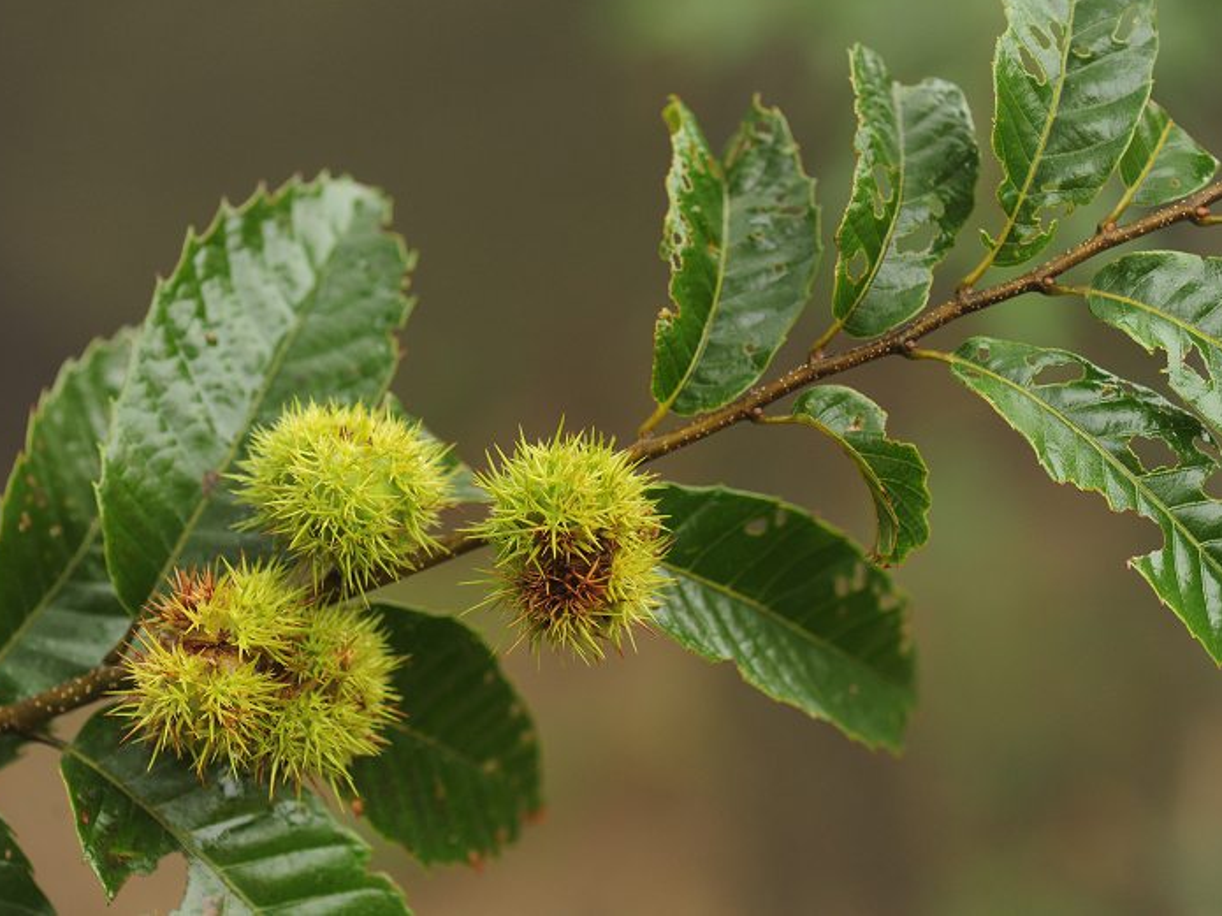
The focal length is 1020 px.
> please estimate depth for the young chestnut fruit at pixel (x=257, y=677)
About 16 centimeters from the camera.
> How do the spot at (x=294, y=651) and the spot at (x=370, y=389) compare, which is closer to the camera?
The nearer one is the spot at (x=294, y=651).
> How far does the spot at (x=1066, y=139) lie from the point of view of this shot?
Somewhere near 18 centimeters.
> Quick one: depth of the spot at (x=384, y=770)?
It's about 23 centimeters away.
> What's the as-the-crow-flies distance from the young chestnut fruit at pixel (x=257, y=677) to the spot at (x=370, y=389)?
Looks like 7 centimeters.
> How far is the spot at (x=1066, y=139) located from the spot at (x=294, y=651)?
It's about 16 centimeters.
